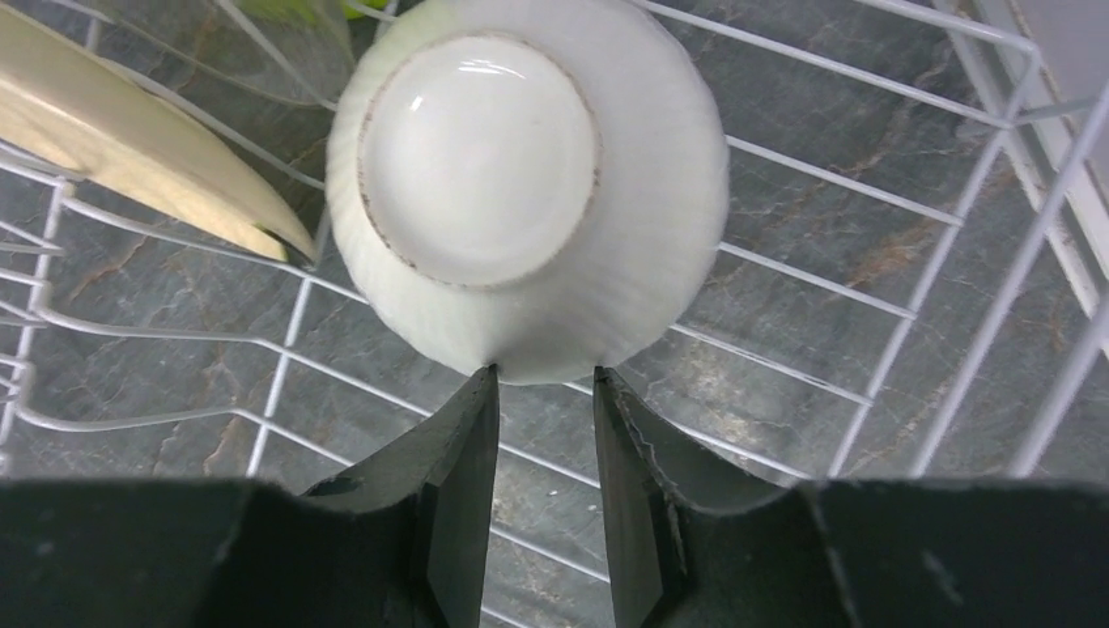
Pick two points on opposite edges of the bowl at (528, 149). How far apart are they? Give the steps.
Physical size ≈ 10.4 cm
Opposite edges: (327, 192), (727, 192)
Size in the image = 727 - 327 = 400 px
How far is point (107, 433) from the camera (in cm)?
25.5
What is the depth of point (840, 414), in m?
0.203
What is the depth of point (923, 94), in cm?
16.3
